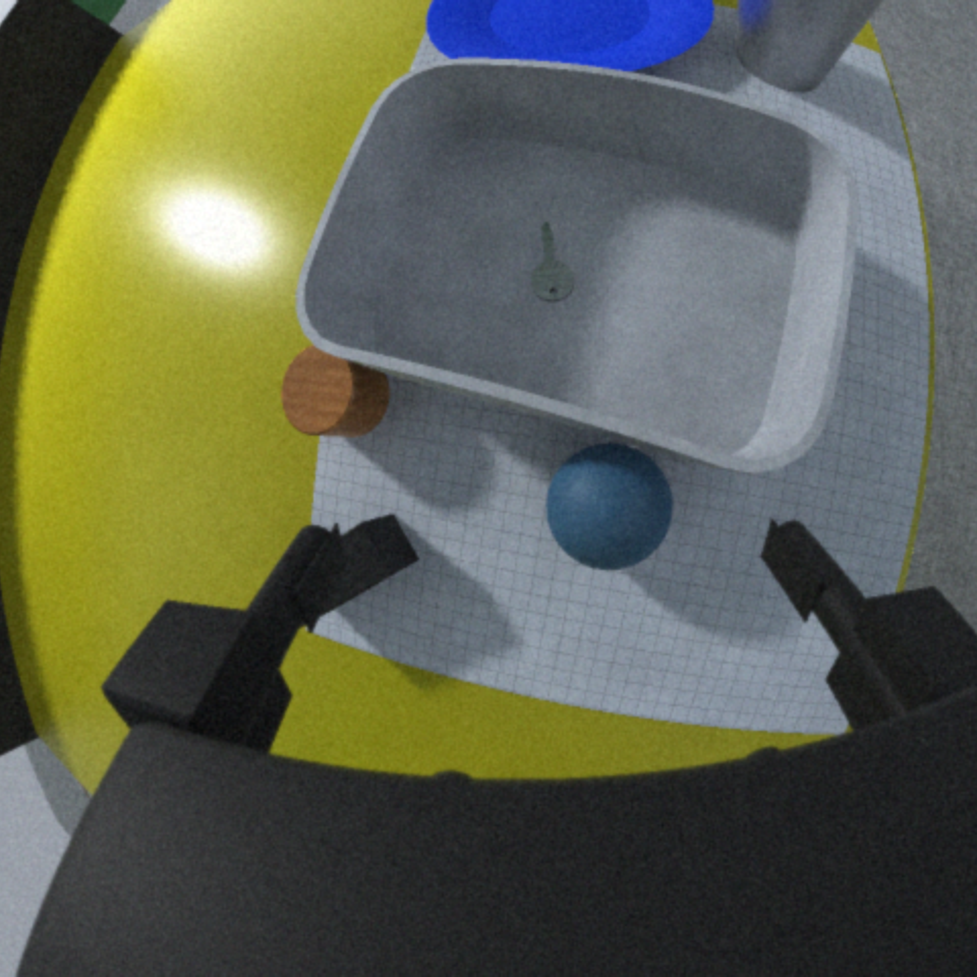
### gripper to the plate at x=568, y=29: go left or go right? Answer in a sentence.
To reach the plate at x=568, y=29, the hand has to go right.

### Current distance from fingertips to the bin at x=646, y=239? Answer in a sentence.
The straight-line distance between the gripper tips and the bin at x=646, y=239 is 188 millimeters.

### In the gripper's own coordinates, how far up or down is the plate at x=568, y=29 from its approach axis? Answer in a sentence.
Relative to where the jaws point in the wrist view, the plate at x=568, y=29 is 248 millimeters up.

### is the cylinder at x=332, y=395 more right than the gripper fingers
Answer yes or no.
No

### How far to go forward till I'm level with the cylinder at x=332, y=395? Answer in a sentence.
The forward distance from the fingertips along the tool axis to the cylinder at x=332, y=395 is 119 millimeters.

